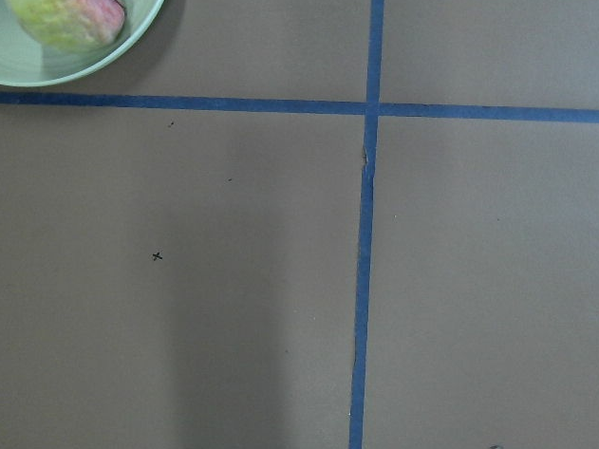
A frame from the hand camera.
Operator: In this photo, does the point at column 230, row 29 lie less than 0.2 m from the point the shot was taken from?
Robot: Nope
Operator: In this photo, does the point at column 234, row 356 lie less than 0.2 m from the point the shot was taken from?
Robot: Nope
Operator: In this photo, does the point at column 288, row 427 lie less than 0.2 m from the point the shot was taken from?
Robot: Nope
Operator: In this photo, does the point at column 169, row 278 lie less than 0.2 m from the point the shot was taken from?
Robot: Nope
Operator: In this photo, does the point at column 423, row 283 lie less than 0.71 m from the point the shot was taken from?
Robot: Yep
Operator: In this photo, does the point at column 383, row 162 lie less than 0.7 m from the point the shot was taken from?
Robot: Yep
